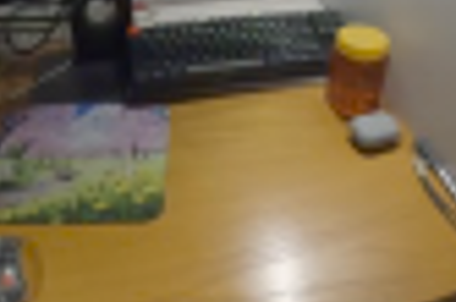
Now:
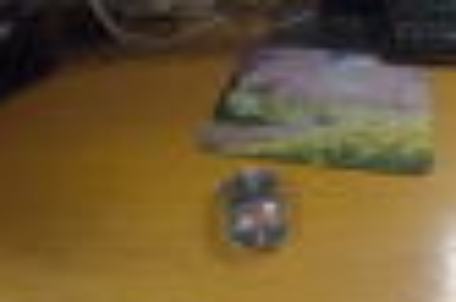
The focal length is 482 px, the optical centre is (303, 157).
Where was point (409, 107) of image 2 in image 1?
[146, 150]
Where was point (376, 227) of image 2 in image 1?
[108, 278]
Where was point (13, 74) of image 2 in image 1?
out of view
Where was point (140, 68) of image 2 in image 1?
out of view
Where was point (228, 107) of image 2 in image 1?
out of view
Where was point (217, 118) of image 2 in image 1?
out of view
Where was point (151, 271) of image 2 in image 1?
out of view
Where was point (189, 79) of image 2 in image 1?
out of view
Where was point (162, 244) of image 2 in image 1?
out of view
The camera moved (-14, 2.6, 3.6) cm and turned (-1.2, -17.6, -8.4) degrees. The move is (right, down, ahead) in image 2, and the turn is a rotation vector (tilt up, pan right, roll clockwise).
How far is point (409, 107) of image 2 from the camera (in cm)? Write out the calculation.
Match in image 1: (146, 150)
Lens distortion: too large to triangulate
Depth by eye ≈ 60.1 cm
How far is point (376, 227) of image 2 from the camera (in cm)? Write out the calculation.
Match in image 1: (108, 278)
Lens distortion: too large to triangulate
Depth by eye ≈ 46.6 cm
